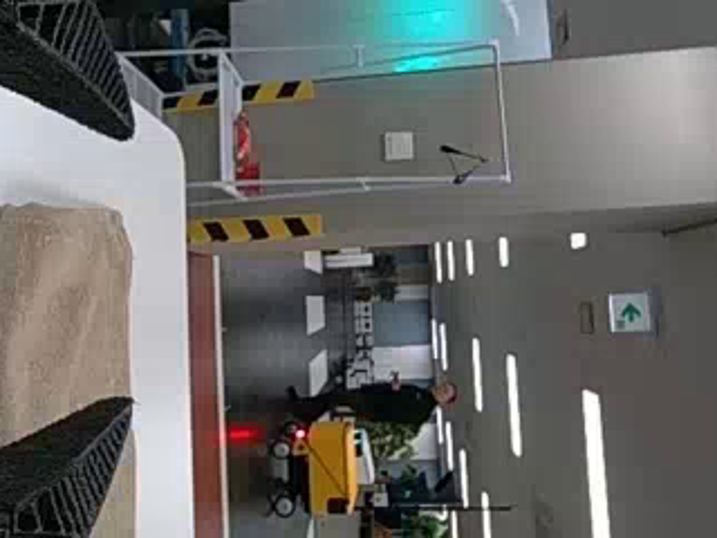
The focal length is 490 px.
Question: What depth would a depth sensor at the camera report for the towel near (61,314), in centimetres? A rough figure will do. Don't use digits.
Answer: thirty-six centimetres

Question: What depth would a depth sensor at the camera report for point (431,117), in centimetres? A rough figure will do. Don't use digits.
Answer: two hundred seventeen centimetres

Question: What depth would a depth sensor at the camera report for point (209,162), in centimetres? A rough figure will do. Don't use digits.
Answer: two hundred twenty centimetres

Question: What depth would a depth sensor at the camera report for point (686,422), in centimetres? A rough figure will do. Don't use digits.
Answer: two hundred seventy-nine centimetres

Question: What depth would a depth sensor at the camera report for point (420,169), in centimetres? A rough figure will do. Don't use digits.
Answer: two hundred sixteen centimetres

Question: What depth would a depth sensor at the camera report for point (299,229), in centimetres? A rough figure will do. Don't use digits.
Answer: two hundred eighteen centimetres

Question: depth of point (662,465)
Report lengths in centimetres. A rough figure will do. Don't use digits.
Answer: three hundred six centimetres

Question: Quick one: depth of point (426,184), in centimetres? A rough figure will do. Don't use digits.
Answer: two hundred eight centimetres

